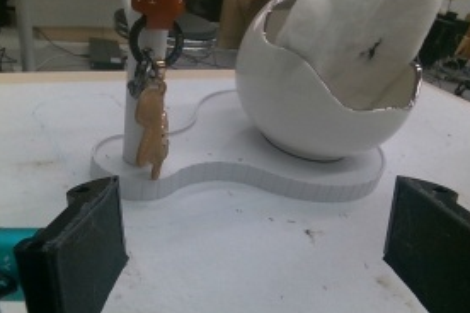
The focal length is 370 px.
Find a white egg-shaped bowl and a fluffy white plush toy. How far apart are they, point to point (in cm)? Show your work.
White egg-shaped bowl: pixel (322, 131), depth ≈ 24.5 cm
Fluffy white plush toy: pixel (356, 31), depth ≈ 23.2 cm
Offset across the image ≈ 6.4 cm
Depth offset = 24.5 - 23.2 = 1.3 cm
Total distance = √(offset across the image² + depth offset²) = √(6.4² + 1.3²) = 6.5 cm
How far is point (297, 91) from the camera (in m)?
0.233
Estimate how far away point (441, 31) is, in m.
3.429
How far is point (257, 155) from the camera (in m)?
0.274
